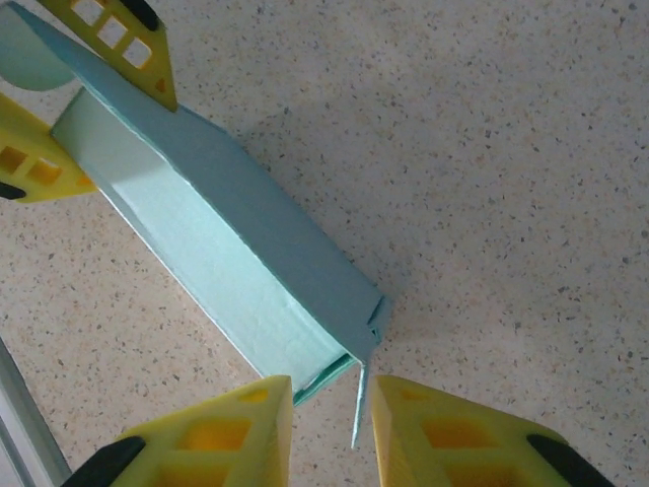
How much more remote from the camera is the point at [191, 87] than the point at [584, 294]? In mm, please. Digits only.
47
camera to the point at [215, 378] distance pls
In mm, please. Digits only.
250
Please tell me the depth of the point at [585, 449] as seen from the camera. In mm, please. Digits only.
214
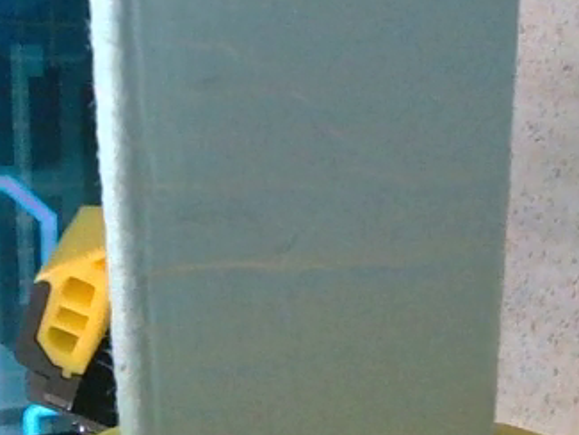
How much more remote from the camera is the point at [6, 38] than the point at [77, 262]? In mm, please. Digits only.
534
camera to the point at [171, 195] distance pls
In mm, please. Digits only.
65
Please tell me the depth of the point at [271, 159] as seen from the camera. In mm, please. Digits only.
66
